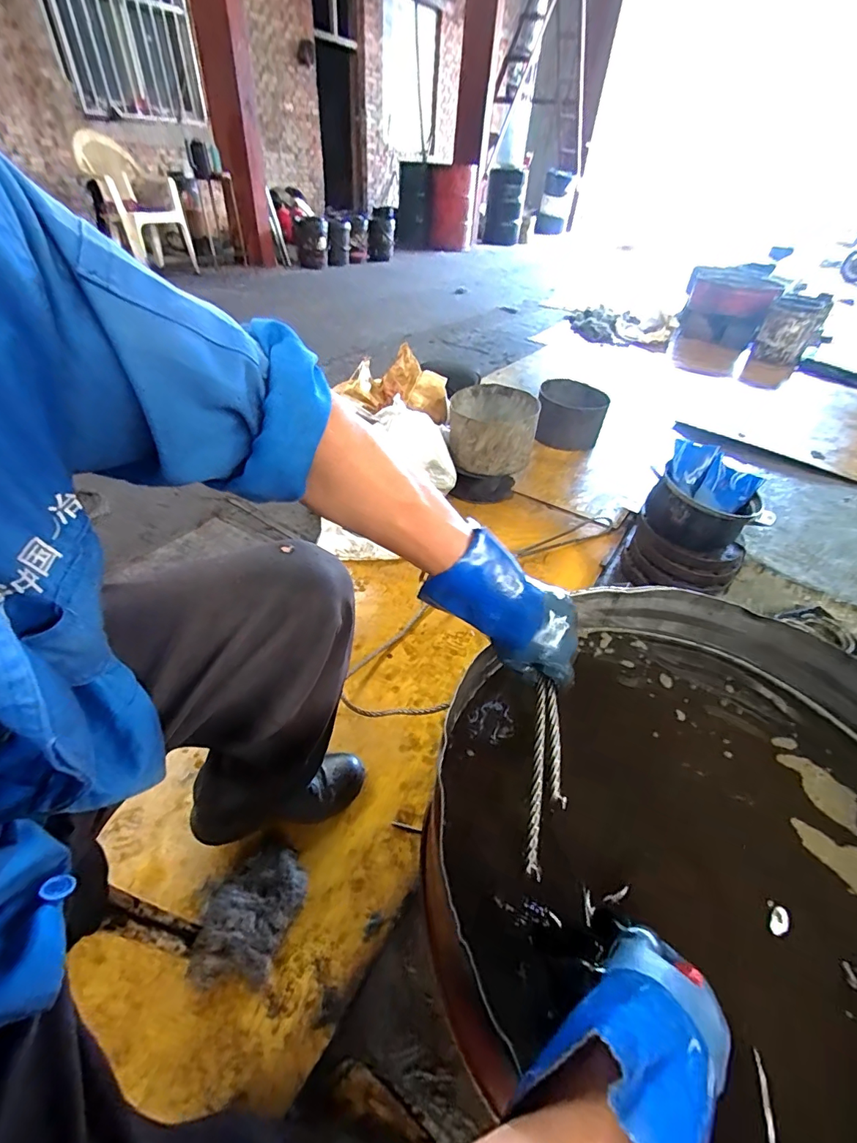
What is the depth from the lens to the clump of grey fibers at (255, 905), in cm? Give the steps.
Edge pixels: (276, 840), (204, 987)
Physical size across the line of sight ≈ 24.4 cm
Size in pixels = √((276 − 204)² + (987 − 840)²) = 164 px
Focal length ≈ 460 px
Depth = focal length × physical size / size in pixels = 460 × 24.4 / 164 = 68.4 cm
